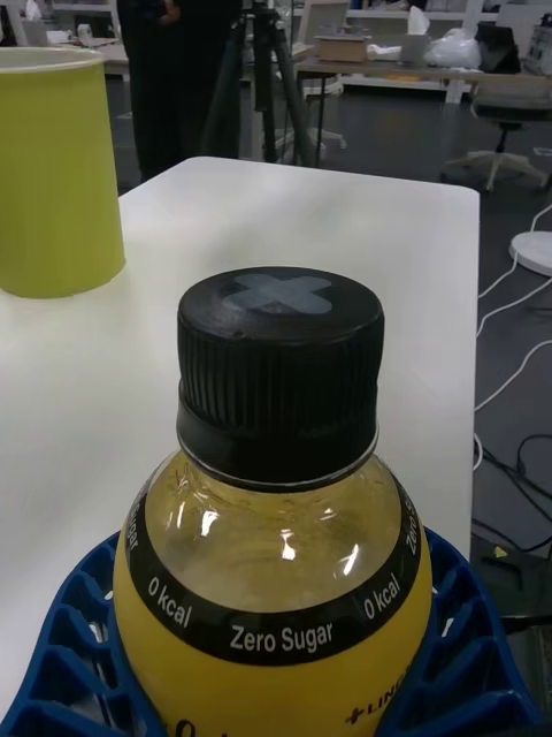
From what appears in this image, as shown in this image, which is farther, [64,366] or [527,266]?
[527,266]

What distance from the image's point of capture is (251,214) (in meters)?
0.741

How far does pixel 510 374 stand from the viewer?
5.196 feet

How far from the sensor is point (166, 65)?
1658mm

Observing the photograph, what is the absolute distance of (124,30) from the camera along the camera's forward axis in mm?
1668

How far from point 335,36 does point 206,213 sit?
2.372m

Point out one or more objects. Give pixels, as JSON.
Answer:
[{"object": "black cap", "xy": [280, 363]}]

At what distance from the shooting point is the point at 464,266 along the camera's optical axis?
60.8cm

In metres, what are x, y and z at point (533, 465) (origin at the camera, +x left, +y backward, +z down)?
(-0.733, -1.269, 0.269)

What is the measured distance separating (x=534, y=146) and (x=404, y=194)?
3.998 meters

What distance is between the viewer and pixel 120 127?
4.242 meters

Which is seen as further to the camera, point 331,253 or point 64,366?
point 331,253

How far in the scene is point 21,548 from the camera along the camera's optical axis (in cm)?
29.3

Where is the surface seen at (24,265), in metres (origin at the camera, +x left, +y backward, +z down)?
(0.278, -0.499, -0.117)

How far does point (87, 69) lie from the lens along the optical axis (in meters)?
0.425

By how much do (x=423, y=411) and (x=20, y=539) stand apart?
325mm

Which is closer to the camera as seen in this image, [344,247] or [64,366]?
[64,366]

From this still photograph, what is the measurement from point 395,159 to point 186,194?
334.1 centimetres
